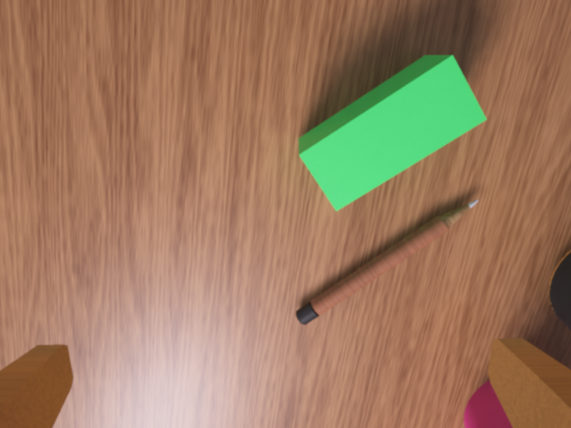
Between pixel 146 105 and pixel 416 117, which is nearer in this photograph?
pixel 416 117

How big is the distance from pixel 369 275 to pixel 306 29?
0.371 ft

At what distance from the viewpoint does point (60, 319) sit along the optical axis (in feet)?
0.790

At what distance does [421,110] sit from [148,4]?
11.8 centimetres

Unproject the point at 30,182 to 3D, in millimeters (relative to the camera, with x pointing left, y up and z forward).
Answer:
(119, 15, 217)

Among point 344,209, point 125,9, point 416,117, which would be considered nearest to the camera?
point 416,117

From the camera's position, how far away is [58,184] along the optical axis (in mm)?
217

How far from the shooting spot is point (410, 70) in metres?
0.185

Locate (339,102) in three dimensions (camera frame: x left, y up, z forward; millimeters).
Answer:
(-24, 49, 203)

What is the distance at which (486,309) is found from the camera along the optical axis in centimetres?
23.4

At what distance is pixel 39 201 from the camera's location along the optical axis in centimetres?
22.0

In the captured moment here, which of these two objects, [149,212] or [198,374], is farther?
[198,374]

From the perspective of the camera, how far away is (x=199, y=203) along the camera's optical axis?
21.9 centimetres

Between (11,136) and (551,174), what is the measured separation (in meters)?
0.245

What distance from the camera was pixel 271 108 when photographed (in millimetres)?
204

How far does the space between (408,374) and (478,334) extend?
41 mm

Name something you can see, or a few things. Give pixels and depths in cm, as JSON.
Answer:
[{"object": "block", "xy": [390, 128], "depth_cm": 17.1}, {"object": "pen", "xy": [380, 264], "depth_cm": 21.9}]

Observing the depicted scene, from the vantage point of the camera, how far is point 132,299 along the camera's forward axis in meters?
0.236
